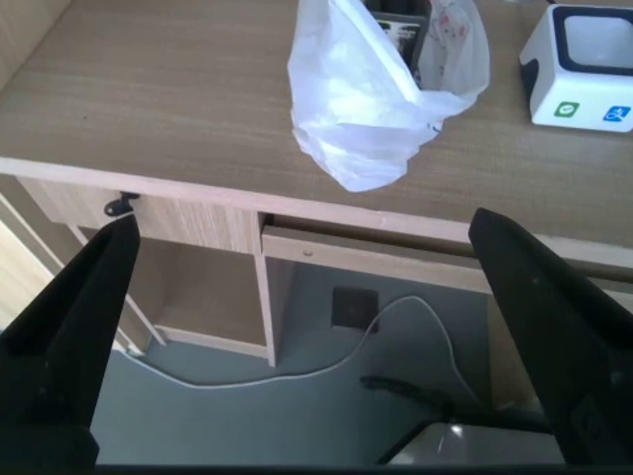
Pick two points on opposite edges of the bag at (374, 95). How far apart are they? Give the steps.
Actual size ≈ 16.5 cm
Endpoints: (293, 95), (476, 95)
Apparent size = 476 - 293 = 183 px
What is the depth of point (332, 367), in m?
1.040
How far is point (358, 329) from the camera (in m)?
1.090
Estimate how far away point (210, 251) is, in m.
1.079
